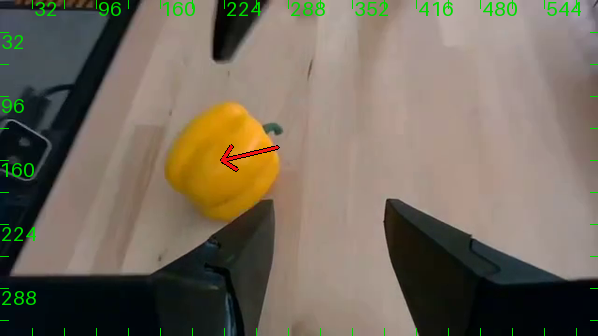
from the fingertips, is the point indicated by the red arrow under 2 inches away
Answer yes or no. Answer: No.
